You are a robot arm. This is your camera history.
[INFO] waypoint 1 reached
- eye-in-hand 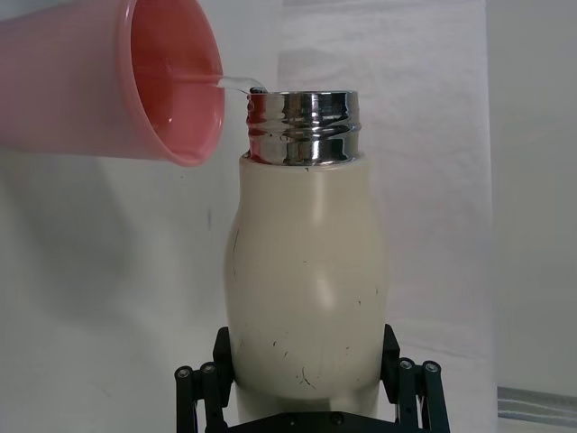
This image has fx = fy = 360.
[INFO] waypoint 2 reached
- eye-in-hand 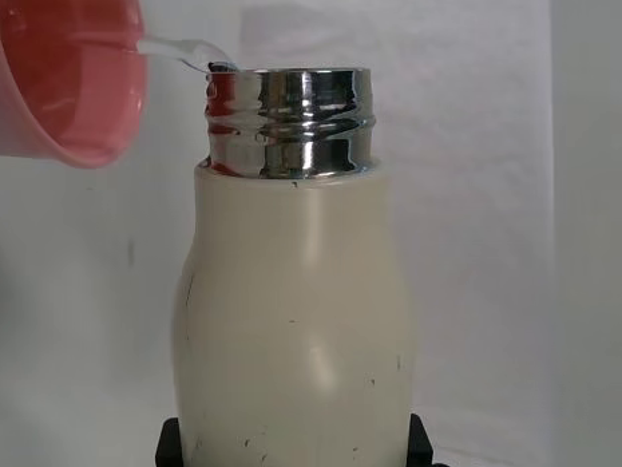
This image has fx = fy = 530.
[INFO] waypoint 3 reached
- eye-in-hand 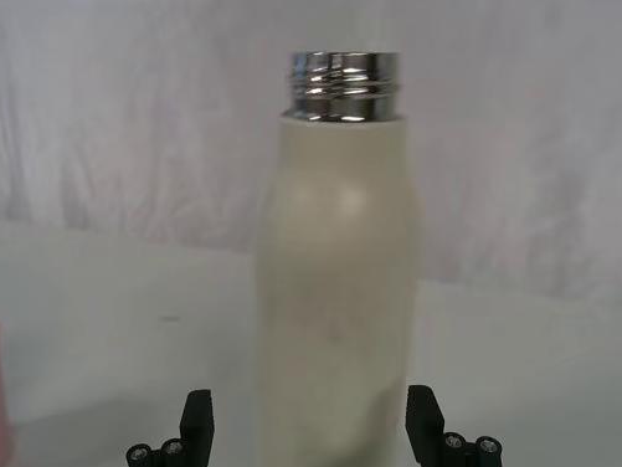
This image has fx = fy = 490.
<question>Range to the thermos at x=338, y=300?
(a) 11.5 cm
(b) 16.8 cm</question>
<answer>(b) 16.8 cm</answer>
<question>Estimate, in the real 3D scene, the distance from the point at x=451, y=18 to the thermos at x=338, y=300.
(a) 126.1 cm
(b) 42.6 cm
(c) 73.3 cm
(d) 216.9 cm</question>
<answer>(b) 42.6 cm</answer>
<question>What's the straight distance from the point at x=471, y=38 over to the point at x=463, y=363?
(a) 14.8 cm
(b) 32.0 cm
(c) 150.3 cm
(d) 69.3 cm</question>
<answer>(b) 32.0 cm</answer>
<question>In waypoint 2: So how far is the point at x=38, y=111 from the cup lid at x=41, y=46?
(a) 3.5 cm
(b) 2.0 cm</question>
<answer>(b) 2.0 cm</answer>
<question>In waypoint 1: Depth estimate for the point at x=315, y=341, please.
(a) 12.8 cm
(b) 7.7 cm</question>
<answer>(a) 12.8 cm</answer>
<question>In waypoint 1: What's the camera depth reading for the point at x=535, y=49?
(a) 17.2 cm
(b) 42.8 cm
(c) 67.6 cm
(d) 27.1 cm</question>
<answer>(c) 67.6 cm</answer>
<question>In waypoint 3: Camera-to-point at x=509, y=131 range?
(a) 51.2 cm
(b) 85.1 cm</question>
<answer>(a) 51.2 cm</answer>
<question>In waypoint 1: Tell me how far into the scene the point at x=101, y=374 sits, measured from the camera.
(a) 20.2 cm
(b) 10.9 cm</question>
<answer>(a) 20.2 cm</answer>
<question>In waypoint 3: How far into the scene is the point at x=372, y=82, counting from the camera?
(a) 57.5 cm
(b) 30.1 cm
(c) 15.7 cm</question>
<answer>(c) 15.7 cm</answer>
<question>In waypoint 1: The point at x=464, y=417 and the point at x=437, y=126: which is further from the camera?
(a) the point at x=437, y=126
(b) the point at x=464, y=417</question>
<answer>(a) the point at x=437, y=126</answer>
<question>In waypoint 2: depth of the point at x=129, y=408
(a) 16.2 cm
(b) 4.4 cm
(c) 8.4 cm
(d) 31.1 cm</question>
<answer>(d) 31.1 cm</answer>
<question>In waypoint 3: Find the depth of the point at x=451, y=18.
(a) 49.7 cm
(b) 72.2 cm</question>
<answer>(a) 49.7 cm</answer>
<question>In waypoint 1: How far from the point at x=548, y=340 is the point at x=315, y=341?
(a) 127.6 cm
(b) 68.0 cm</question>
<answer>(b) 68.0 cm</answer>
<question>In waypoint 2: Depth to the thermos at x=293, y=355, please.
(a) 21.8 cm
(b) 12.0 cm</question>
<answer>(b) 12.0 cm</answer>
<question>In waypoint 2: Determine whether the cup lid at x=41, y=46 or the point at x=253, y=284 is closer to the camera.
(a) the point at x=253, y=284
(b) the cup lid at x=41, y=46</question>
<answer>(a) the point at x=253, y=284</answer>
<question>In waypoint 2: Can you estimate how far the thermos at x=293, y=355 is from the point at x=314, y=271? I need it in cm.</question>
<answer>2.0 cm</answer>
